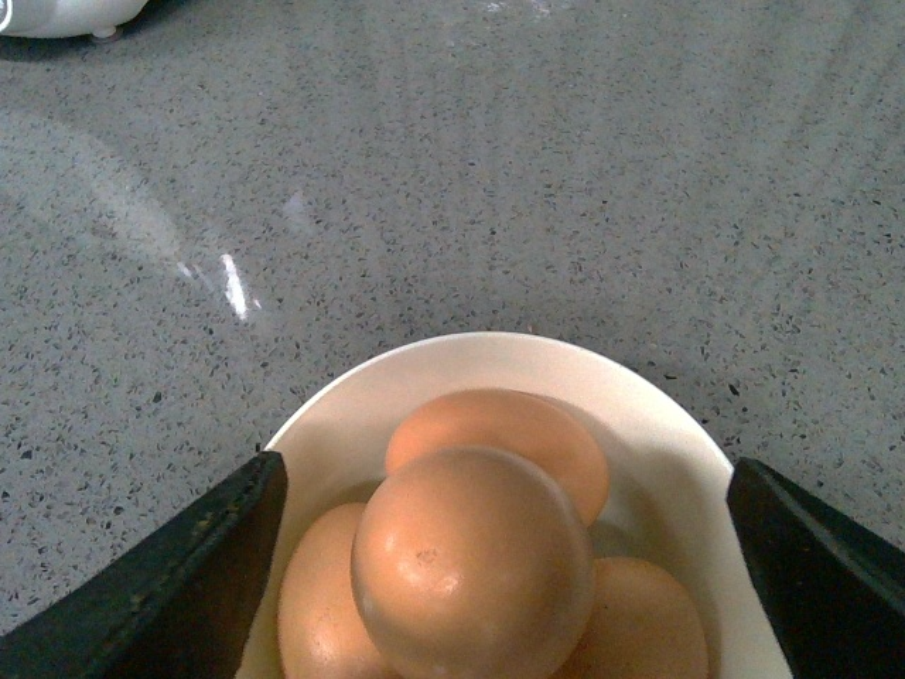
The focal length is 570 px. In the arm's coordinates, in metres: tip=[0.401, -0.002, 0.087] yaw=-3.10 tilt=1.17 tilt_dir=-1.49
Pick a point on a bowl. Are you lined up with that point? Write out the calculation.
Bowl: pixel (654, 450)
Where the gripper would land if it went straight down: (497, 473)
Offset right in the picture ≈ 0.038 m
Offset up in the picture ≈ 0.018 m
Picture right, in the arm's axes = (cos(yaw), sin(yaw)) = (cos(-3.10), sin(-3.10)) = (-0.999, -0.042)
Picture up, in the arm's axes = (-sin(yaw), cos(yaw)) = (0.042, -0.999)
Move = offset right × picture right + offset up × picture up = 0.038 × (-0.999, -0.042) + 0.018 × (0.042, -0.999) = (-0.037, -0.020) m
New position = tip + move = (0.401, -0.002) + (-0.037, -0.020) = (0.364, -0.022) m
Length of the move = √((-0.037)² + (-0.020)²) = 0.042 m
Lined up (within 0.02 m)? 0.042 ≥ 0.02, so no
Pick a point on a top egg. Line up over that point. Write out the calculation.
Top egg: pixel (470, 567)
Where the gripper would land if it went straight down: (497, 473)
Offset right in the picture ≈ -0.004 m
Offset up in the picture ≈ -0.019 m
Picture right, in the arm's axes = (cos(yaw), sin(yaw)) = (cos(-3.10), sin(-3.10)) = (-0.999, -0.042)
Picture up, in the arm's axes = (-sin(yaw), cos(yaw)) = (0.042, -0.999)
Move = offset right × picture right + offset up × picture up = -0.004 × (-0.999, -0.042) + (-0.019) × (0.042, -0.999) = (0.003, 0.019) m
New position = tip + move = (0.401, -0.002) + (0.003, 0.019) = (0.404, 0.017) m
Length of the move = √(0.003² + 0.019²) = 0.019 m
Lined up already (within 0.02 m)? 0.019 < 0.02, so yes
